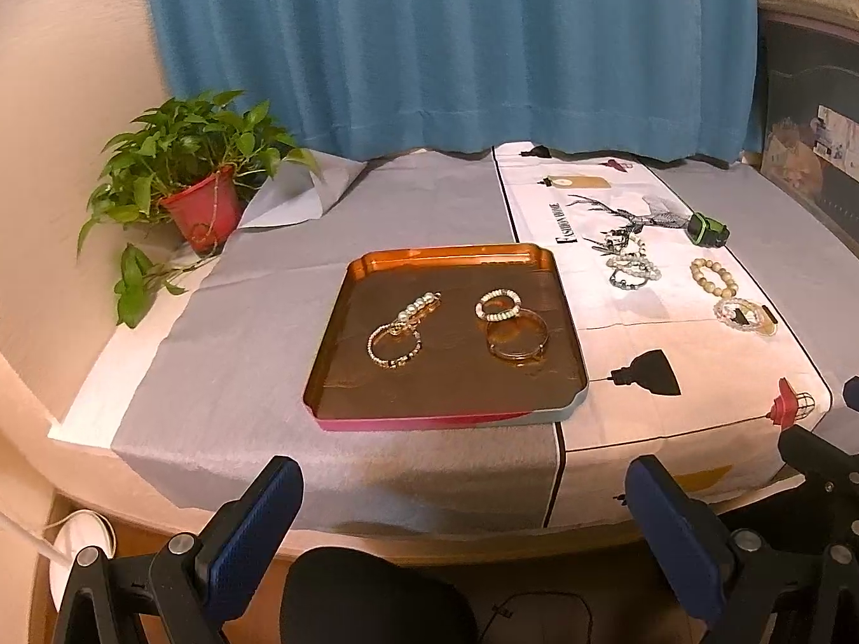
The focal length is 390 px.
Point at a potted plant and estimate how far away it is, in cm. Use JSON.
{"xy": [196, 161], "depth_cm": 49.9}
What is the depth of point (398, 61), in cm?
62.4
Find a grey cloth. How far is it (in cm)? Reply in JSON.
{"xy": [217, 405], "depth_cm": 35.6}
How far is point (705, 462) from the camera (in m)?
0.31
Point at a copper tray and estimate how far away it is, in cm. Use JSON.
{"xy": [453, 384], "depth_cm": 35.1}
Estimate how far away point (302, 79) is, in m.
0.58
